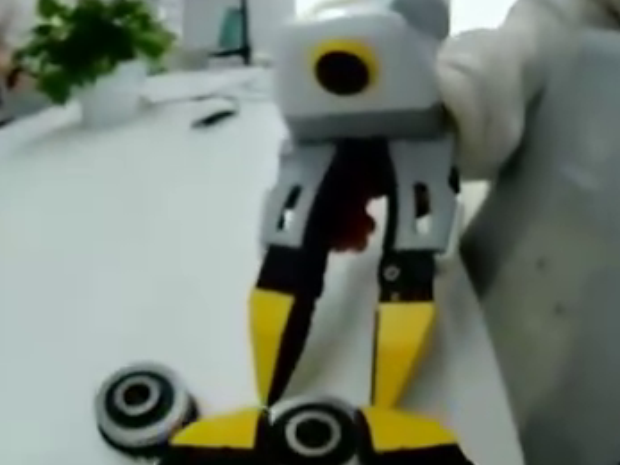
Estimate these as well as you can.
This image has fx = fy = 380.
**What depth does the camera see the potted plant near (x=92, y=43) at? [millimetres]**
It's 582 millimetres away.

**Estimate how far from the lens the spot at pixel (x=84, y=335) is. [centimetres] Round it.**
Around 18 centimetres.

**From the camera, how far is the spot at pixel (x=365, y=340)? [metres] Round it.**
Close to 0.19 metres.

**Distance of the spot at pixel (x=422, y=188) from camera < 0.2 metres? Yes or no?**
Yes

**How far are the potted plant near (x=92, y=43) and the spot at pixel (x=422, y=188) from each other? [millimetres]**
Just about 717 millimetres.

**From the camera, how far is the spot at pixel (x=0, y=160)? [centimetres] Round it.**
Around 54 centimetres.

